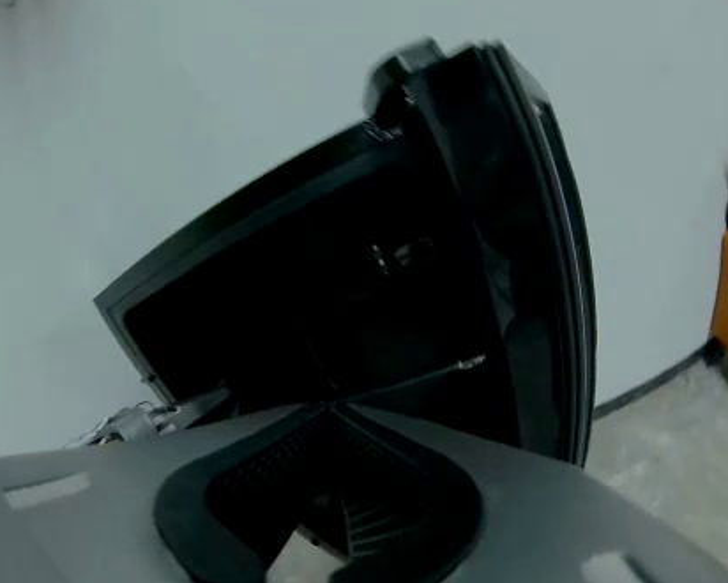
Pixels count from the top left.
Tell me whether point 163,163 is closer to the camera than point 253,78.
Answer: no
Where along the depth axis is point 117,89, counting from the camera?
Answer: around 45.1 cm
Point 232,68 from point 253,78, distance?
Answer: around 6.6 cm
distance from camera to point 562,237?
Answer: around 11.0 cm
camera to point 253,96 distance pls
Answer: around 47.7 cm
